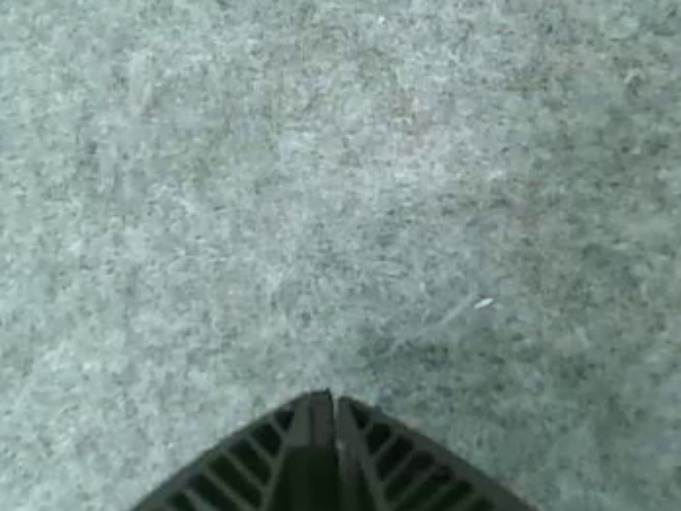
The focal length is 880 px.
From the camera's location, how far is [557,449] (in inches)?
6.01

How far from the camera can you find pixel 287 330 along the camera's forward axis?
167 millimetres

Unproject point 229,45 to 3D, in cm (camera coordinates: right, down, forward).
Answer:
(-2.3, -4.4, 18.9)

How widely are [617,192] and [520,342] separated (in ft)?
0.114

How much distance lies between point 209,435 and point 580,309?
0.237ft

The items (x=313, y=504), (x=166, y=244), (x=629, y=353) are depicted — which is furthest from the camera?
(x=166, y=244)

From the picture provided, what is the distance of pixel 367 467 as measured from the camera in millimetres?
108

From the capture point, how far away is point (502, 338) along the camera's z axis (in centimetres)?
16.0

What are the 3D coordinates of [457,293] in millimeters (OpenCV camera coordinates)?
(22, 7, 164)

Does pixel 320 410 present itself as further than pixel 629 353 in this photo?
No

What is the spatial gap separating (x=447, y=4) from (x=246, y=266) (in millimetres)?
69

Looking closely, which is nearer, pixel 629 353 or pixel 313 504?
pixel 313 504

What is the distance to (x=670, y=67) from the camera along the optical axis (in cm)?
17.2

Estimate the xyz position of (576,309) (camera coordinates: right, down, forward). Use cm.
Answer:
(4.3, 1.0, 16.0)

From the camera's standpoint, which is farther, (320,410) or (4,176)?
(4,176)

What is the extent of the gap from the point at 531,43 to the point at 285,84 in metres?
0.051

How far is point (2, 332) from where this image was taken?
17.6 cm

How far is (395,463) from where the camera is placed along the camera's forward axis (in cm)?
11.3

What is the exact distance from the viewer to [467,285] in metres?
0.164

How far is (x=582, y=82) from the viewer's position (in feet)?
0.570

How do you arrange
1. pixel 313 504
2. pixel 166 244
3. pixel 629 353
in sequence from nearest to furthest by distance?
pixel 313 504
pixel 629 353
pixel 166 244

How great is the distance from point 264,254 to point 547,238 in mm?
55

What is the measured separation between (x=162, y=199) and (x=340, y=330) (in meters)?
0.046
